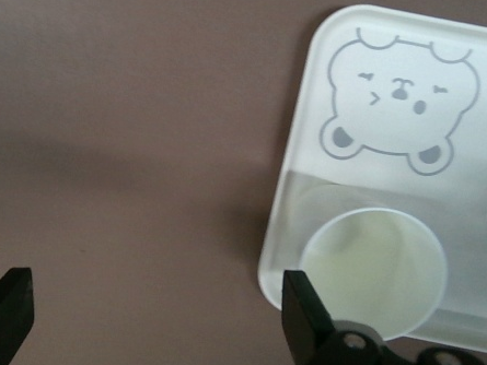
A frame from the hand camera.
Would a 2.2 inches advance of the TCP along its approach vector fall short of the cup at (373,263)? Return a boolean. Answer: true
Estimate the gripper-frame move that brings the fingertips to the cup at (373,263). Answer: The hand-frame displacement from the fingertips to the cup at (373,263) is 5.7 inches right, 1.7 inches down and 5.3 inches forward.
